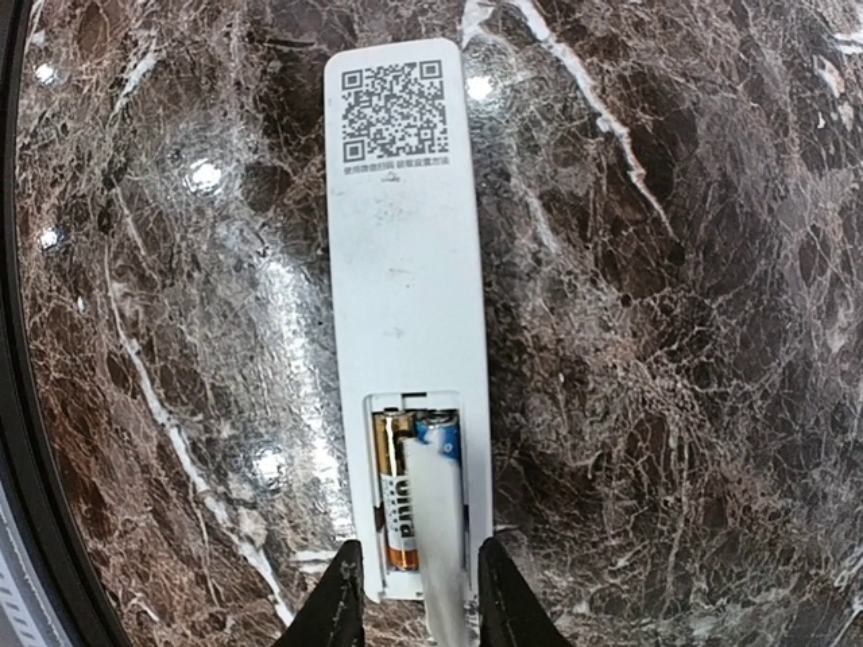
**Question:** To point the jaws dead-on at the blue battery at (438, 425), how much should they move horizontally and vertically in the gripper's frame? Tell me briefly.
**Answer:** It's 0.4 cm right and 2.0 cm up.

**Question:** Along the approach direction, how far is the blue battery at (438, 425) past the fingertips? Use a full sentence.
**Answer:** Moving straight along its axis, the tool tip reaches the level of the blue battery at (438, 425) after 2.4 cm.

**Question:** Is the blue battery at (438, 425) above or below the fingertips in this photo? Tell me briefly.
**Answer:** The blue battery at (438, 425) appears above the fingertips in the photo.

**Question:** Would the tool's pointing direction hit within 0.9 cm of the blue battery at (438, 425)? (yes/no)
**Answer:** no

